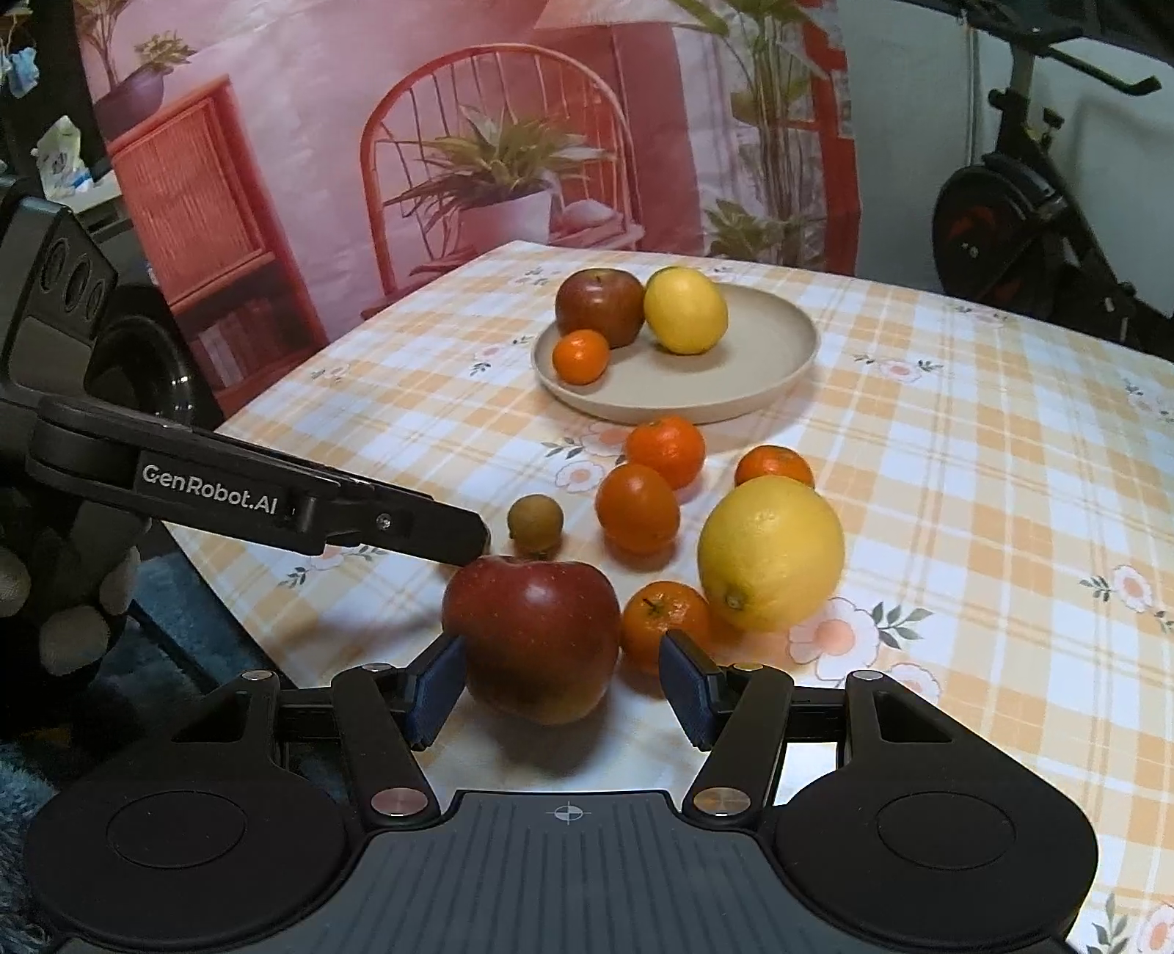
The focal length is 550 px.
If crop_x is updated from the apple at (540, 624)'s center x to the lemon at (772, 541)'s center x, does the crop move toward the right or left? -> right
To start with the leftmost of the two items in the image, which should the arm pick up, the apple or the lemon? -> the apple
